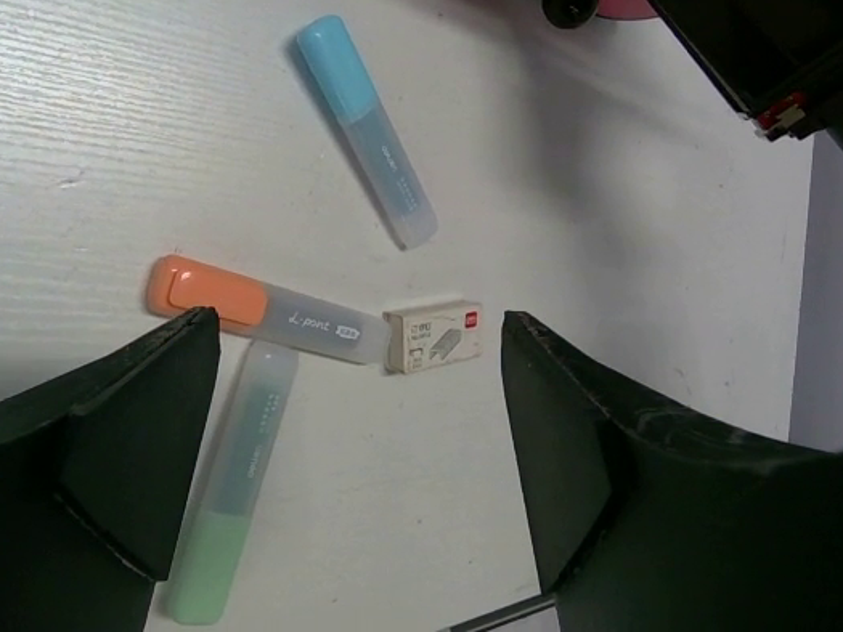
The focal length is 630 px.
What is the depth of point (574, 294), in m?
0.416
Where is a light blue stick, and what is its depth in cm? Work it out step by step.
Location: (365, 132)
Edge pixels: (314, 23), (420, 244)
Apparent span = sqrt((420 - 314)^2 + (244 - 23)^2) = 245 px
Real span: about 11.8 cm
Distance = focal length * real span / apparent span = 630 * 11.8 / 245 = 30.3 cm
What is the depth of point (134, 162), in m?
0.246
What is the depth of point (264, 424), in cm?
26.9
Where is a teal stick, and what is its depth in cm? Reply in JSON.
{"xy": [235, 485], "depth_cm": 26.4}
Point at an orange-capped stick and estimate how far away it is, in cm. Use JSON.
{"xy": [260, 310], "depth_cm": 26.5}
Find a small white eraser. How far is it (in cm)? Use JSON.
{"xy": [435, 339], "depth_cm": 32.4}
